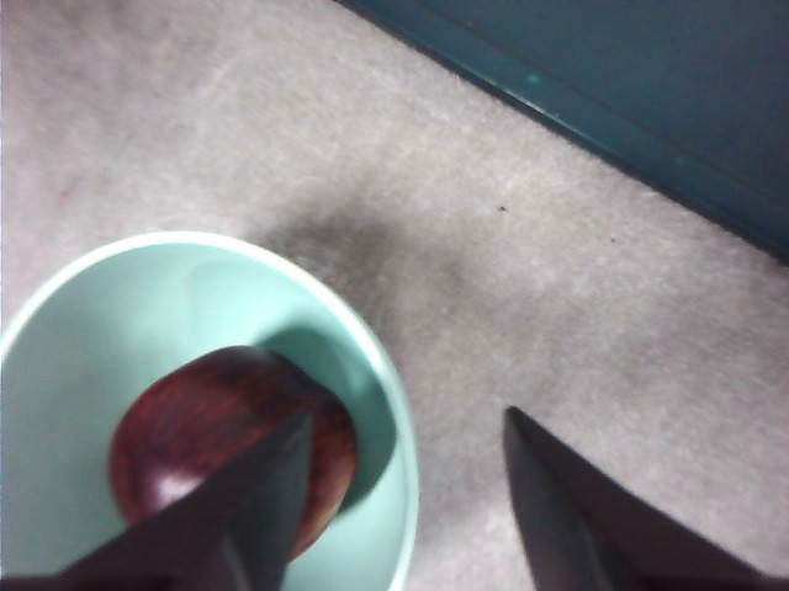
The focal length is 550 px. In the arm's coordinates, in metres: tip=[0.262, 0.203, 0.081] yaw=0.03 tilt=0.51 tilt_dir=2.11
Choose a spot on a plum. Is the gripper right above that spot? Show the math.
Plum: at (223, 431)
Spot straight below the gripper: (413, 424)
Offset right in the image ≈ -0.045 m
Offset up in the image ≈ -0.004 m
Image right, in the arm's axes = (cos(yaw), sin(yaw)) = (cos(0.03), sin(0.03)) = (1.000, 0.030)
Image up, in the arm's axes = (-sin(yaw), cos(yaw)) = (-0.030, 1.000)
Move = offset right · image right + offset up · image up = -0.045 · (1.000, 0.030) + (-0.004) · (-0.030, 1.000) = (-0.045, -0.005) m
Target = tip + move = (0.262, 0.203) + (-0.045, -0.005) = (0.217, 0.198) m
Length of the move = √((-0.045)² + (-0.005)²) = 0.045 m
Lined up (within 0.02 m)? 0.045 ≥ 0.02, so no
